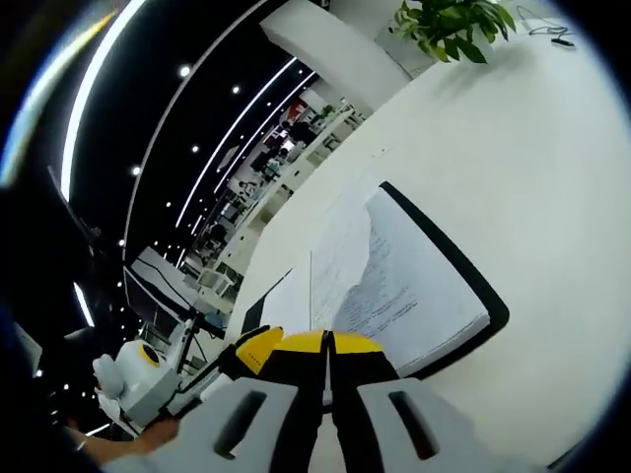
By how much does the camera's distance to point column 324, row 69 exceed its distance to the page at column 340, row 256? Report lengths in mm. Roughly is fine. 1698 mm
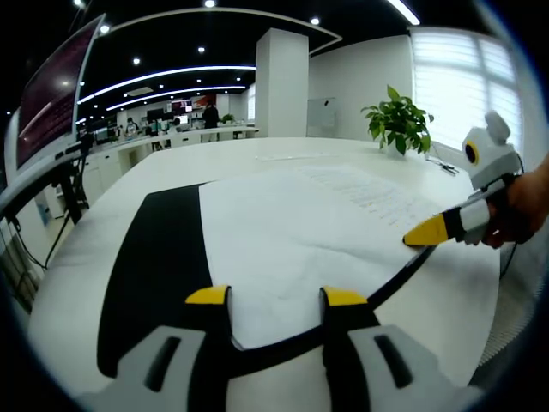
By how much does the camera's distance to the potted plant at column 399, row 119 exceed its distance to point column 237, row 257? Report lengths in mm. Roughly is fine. 496 mm
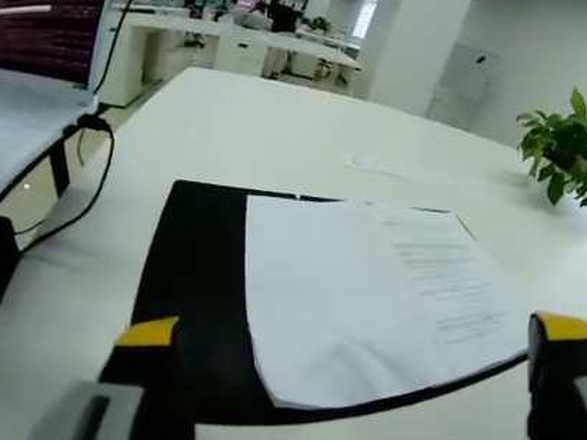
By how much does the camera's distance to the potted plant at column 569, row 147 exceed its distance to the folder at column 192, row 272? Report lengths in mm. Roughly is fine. 287 mm
